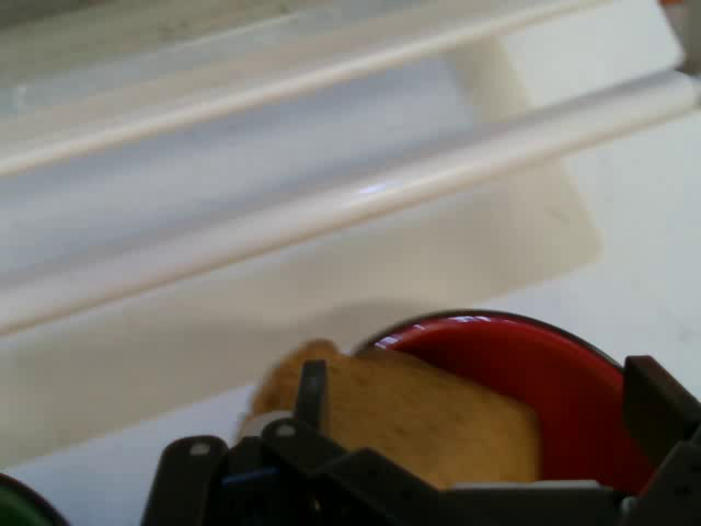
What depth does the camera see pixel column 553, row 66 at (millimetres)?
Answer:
402
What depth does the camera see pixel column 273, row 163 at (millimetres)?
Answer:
373
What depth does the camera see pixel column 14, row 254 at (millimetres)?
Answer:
349
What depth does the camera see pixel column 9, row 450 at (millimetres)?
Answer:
305
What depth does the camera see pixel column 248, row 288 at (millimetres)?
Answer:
339
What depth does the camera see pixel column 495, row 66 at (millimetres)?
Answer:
402
